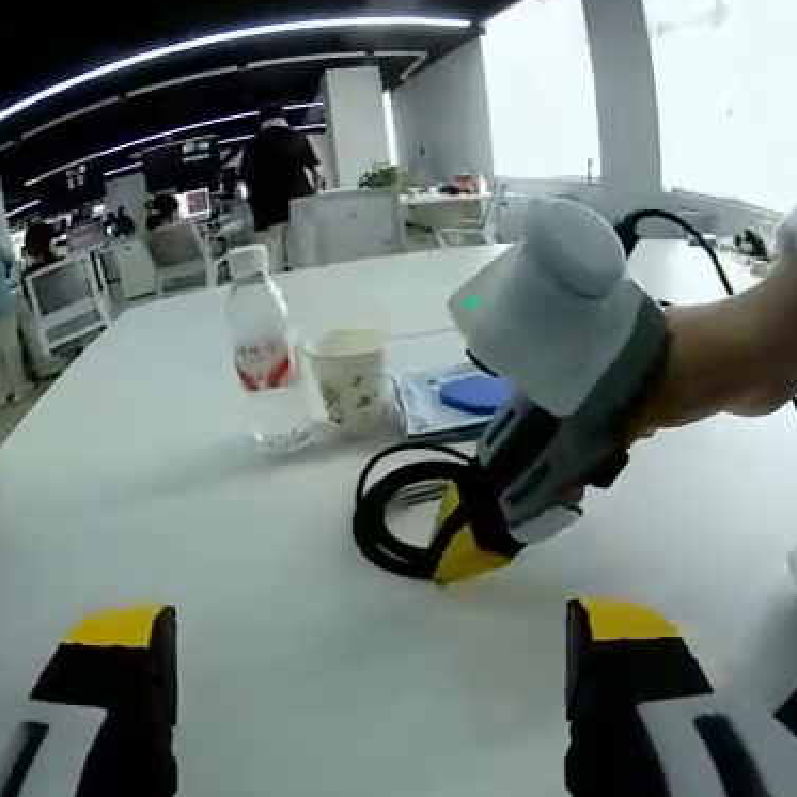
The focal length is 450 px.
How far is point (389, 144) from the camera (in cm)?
548.2
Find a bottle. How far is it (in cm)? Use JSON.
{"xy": [259, 317], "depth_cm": 33.8}
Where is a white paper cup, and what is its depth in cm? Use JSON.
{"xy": [345, 360], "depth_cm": 36.0}
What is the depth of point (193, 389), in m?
0.54
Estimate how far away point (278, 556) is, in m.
0.29
